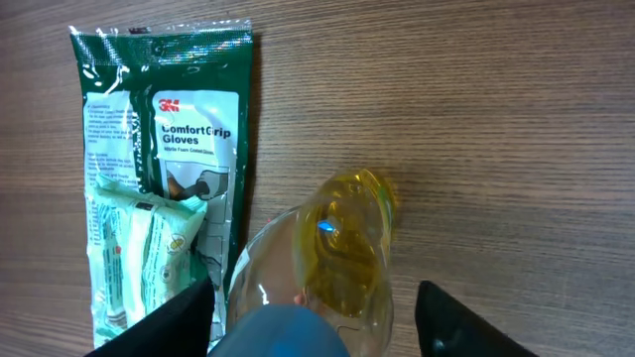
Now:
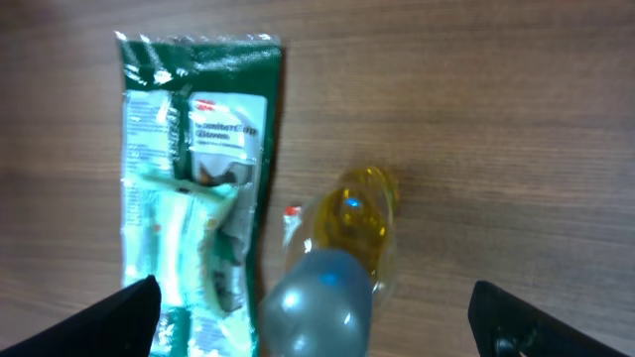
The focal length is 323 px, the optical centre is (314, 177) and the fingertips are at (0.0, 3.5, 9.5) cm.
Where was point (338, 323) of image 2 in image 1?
out of view
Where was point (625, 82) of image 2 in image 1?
out of view
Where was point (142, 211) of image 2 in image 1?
[101, 231]
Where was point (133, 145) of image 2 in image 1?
[95, 154]
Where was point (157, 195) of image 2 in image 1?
[117, 212]
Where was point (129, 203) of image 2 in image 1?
[93, 221]
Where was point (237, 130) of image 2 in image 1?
[208, 133]
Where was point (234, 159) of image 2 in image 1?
[206, 166]
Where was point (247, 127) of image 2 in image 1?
[219, 129]
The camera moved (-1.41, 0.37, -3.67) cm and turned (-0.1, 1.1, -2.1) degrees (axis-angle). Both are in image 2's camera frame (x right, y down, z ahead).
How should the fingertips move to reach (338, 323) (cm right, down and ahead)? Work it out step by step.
In image 1: out of view, so can't triangulate
Depth by eye ~ 8.4 cm
Right of the camera = (x - centre x) * depth / focal length = (338 - 314) * 8.4 / 323 = 0.6 cm
Down from the camera = (y - centre y) * depth / focal length = (323 - 177) * 8.4 / 323 = 3.8 cm
From the fingertips = (right, down, depth) - fingertips = (0.6, 3.8, 8.4) - (0.0, 3.5, 9.5) = (0.6, 0.3, -1.1) cm
Between the fingers? yes
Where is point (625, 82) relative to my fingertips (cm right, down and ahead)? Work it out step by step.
In image 1: out of view, so can't triangulate
Depth by eye ~ 19.4 cm
Right of the camera ~ 18.9 cm
Down from the camera ~ -5.8 cm
From the fingertips = (right, down, depth) - fingertips = (18.9, -5.8, 19.4) - (0.0, 3.5, 9.5) = (18.9, -9.3, 9.9) cm
Between the fingers? no
